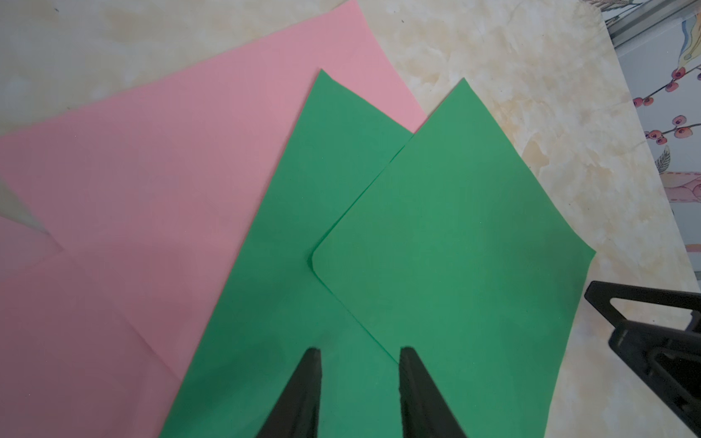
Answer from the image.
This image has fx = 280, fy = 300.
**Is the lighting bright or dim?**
The lighting is fairly dim and soft.

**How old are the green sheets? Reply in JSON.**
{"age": null, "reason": "can't tell from the photo"}

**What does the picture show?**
Overlapping pink and green sheets lie on a pale mottled surface, with black gripper parts at the edges of the view.

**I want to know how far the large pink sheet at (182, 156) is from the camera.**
The large pink sheet at (182, 156) has a depth from the camera of 124 millimetres.

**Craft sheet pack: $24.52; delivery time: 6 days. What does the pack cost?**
The pack costs $24.52.

